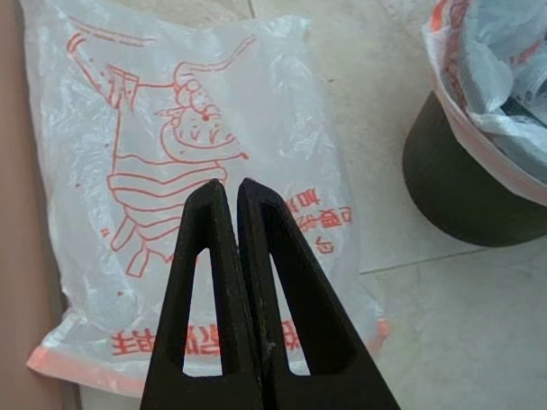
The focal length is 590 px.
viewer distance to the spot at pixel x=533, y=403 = 70.4 centimetres.
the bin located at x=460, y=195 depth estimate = 66.2 centimetres.
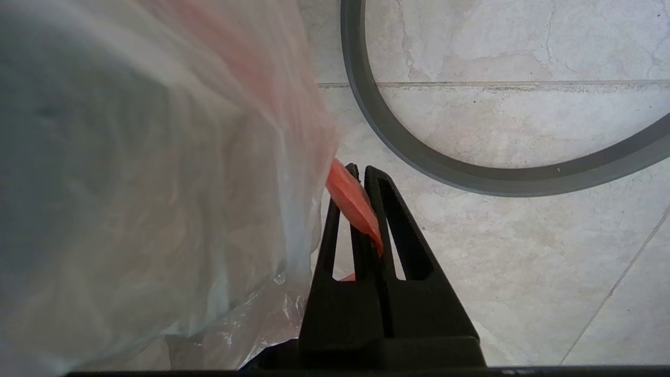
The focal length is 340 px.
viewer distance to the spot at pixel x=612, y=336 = 38.3 centimetres.
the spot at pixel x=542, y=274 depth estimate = 34.1 centimetres.
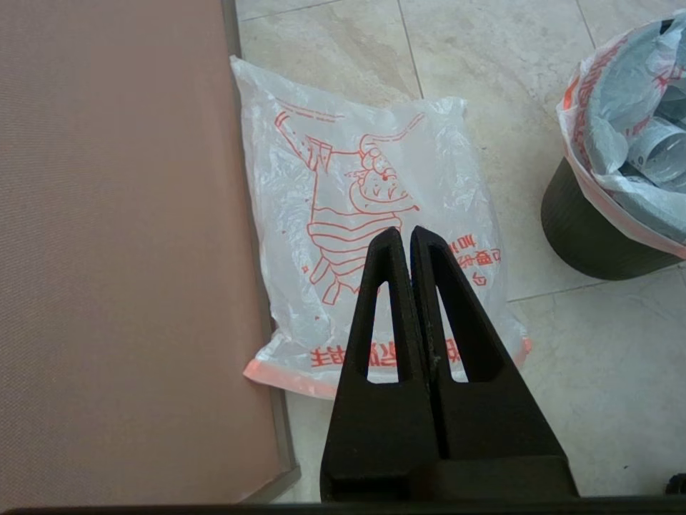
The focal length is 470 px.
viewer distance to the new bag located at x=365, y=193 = 66.7 centimetres.
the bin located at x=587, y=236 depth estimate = 59.8 centimetres.
